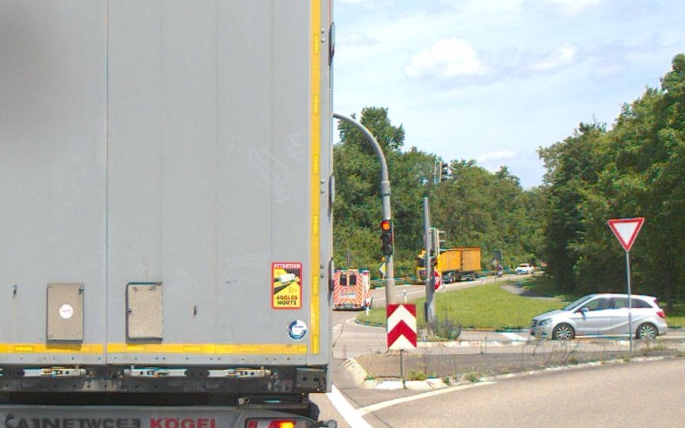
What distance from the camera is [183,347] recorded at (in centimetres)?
659

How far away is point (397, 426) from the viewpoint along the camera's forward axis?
14.6 meters

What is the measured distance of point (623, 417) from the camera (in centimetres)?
1579

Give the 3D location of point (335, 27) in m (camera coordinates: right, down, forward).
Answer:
(-0.04, -0.98, 6.76)

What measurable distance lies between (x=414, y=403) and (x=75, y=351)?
11563mm

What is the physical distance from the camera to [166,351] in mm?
6556

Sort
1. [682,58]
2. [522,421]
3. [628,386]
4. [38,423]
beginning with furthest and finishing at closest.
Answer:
[682,58], [628,386], [522,421], [38,423]

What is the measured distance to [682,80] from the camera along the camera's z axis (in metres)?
55.3

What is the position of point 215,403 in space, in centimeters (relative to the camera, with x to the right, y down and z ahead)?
(-95, 136, 891)

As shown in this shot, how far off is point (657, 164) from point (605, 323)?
639 inches

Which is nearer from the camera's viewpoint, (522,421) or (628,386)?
(522,421)

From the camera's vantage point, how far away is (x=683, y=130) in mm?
53124

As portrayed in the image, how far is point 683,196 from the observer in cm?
5318

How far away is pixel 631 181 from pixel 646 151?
1993 mm

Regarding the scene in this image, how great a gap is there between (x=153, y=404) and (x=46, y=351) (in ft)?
14.0

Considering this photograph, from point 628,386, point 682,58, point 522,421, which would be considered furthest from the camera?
point 682,58

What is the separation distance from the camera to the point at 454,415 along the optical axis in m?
15.9

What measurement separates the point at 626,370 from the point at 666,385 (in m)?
3.42

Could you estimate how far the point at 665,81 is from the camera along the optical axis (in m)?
56.1

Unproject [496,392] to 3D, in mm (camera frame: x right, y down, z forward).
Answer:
(2427, 2711, 19224)

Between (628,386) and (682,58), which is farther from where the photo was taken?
(682,58)

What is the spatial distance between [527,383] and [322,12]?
15.4m
